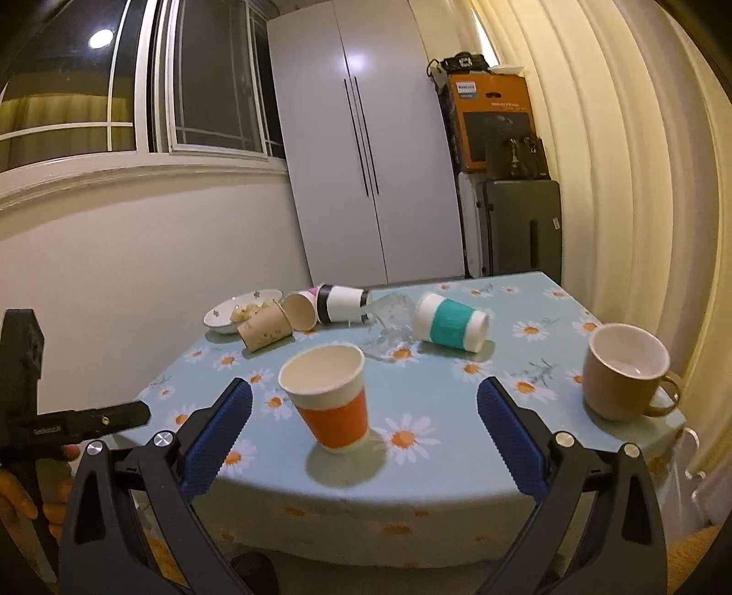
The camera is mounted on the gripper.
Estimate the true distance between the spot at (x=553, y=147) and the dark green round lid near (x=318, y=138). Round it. no dark green round lid visible
As seen in the photo, which lies farther from the camera: the desk near (x=458, y=485) or the spot at (x=498, y=202)? the spot at (x=498, y=202)
